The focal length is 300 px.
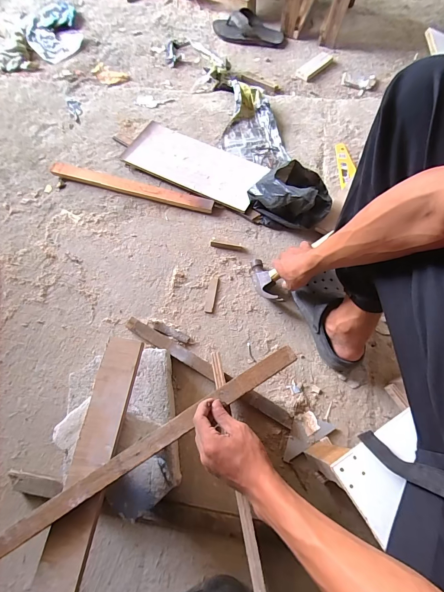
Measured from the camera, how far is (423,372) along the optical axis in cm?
35.5

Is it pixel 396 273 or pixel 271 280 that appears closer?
pixel 396 273

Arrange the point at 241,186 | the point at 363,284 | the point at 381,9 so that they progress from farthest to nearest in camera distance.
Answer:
1. the point at 381,9
2. the point at 241,186
3. the point at 363,284

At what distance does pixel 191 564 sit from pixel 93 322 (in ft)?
1.710

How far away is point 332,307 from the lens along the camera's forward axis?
601 mm

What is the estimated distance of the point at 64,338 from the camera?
70.0cm

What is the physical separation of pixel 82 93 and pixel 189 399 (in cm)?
102.7

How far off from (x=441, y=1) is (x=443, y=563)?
1970 mm

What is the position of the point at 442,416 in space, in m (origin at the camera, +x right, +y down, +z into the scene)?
(0.239, 0.130, 0.326)

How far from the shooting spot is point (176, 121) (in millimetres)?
932

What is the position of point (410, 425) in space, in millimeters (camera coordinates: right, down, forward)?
(261, 179, 416)

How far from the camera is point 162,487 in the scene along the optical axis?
0.469 metres

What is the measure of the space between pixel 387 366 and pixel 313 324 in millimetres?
203

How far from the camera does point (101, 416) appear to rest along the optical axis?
0.492 m

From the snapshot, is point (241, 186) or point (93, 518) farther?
point (241, 186)

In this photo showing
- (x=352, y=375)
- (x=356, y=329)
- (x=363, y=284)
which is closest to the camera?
(x=363, y=284)

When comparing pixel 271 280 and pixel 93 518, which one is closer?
pixel 93 518

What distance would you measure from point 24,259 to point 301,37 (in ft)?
4.210

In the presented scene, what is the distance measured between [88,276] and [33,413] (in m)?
0.326

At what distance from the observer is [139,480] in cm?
47.3

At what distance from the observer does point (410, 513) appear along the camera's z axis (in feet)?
1.078

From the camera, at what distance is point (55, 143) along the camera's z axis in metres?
0.911

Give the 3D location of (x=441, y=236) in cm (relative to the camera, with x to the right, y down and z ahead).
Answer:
(23.3, -6.3, 31.9)
